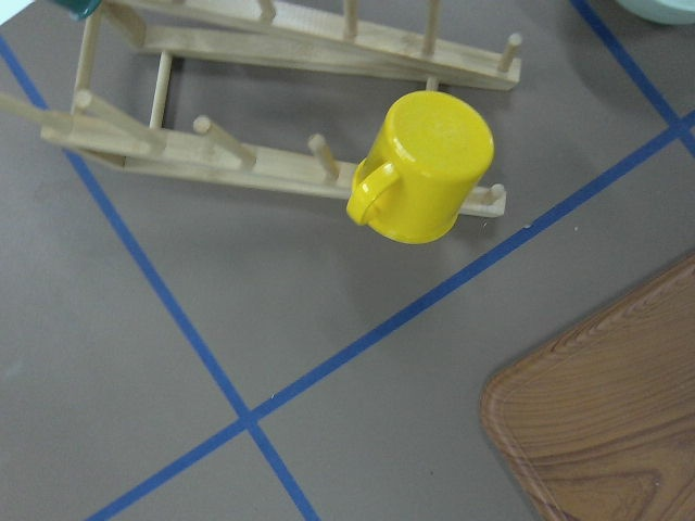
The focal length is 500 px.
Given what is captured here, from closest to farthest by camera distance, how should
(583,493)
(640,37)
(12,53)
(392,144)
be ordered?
(392,144)
(583,493)
(640,37)
(12,53)

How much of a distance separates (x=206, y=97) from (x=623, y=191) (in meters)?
0.34

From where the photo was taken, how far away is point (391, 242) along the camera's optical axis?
39.4 cm

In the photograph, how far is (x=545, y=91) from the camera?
0.39 metres

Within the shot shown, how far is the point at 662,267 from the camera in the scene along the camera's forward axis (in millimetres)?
374

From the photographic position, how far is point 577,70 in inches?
15.30

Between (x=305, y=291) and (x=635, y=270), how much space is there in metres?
0.25

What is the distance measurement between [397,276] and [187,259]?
6.66 inches

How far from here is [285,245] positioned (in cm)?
40.0

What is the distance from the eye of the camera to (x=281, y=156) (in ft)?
1.13

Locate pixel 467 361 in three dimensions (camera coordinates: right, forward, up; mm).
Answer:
(91, 383, -76)

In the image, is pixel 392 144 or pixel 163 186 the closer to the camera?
pixel 392 144

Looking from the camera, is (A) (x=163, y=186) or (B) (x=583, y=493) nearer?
(B) (x=583, y=493)

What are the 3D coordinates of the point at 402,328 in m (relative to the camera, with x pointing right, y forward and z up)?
(0.042, 0.389, -0.051)

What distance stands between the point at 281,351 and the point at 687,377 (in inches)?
11.71

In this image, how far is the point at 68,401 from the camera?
40.8cm

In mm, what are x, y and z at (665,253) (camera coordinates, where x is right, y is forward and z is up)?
(237, 375, 7)

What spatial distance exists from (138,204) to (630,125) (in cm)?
39.2

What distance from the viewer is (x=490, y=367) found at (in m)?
0.38

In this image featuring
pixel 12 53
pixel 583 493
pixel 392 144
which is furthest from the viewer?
pixel 12 53

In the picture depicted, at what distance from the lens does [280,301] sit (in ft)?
1.31

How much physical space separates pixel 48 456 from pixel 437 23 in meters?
0.44

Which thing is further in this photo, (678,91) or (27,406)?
(27,406)
